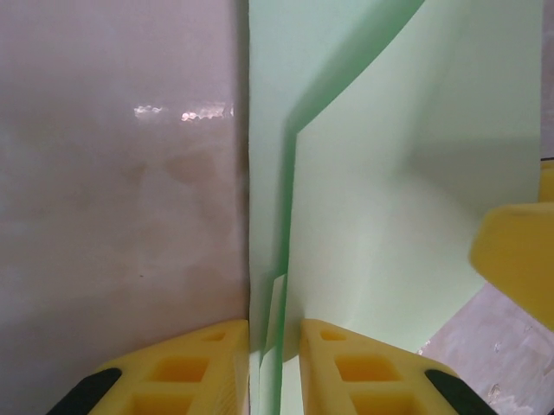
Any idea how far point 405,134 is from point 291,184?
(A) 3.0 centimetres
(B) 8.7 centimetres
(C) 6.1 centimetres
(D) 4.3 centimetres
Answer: (D) 4.3 centimetres
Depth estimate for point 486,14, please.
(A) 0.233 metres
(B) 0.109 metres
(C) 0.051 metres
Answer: (B) 0.109 metres
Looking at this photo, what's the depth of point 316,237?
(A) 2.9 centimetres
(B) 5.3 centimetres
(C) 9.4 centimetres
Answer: (C) 9.4 centimetres
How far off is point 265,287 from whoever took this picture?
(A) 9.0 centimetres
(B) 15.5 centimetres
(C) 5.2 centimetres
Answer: (A) 9.0 centimetres
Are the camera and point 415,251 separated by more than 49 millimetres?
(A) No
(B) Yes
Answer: (B) Yes
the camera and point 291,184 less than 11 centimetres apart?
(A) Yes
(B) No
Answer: (A) Yes
